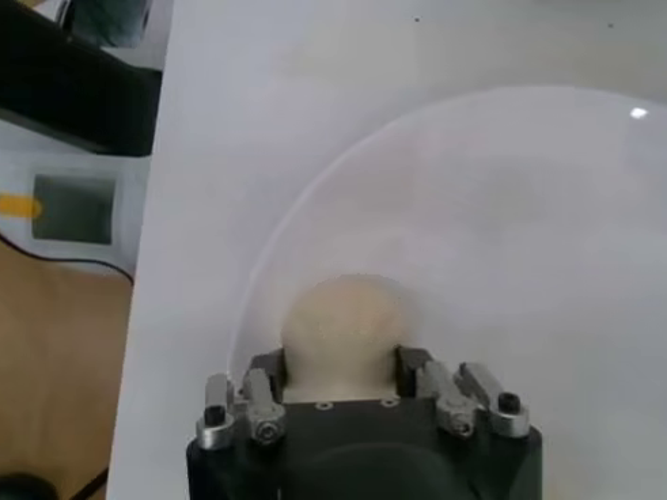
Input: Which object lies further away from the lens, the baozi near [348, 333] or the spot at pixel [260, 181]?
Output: The spot at pixel [260, 181].
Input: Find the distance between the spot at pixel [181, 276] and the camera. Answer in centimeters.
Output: Approximately 25.8 cm.
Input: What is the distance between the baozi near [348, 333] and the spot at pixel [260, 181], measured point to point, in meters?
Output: Approximately 0.105 m.
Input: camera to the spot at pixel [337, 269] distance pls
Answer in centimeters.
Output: Approximately 24.0 cm.
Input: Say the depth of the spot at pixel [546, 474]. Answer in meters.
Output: Approximately 0.232 m.
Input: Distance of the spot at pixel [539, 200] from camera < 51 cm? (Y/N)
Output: Y.
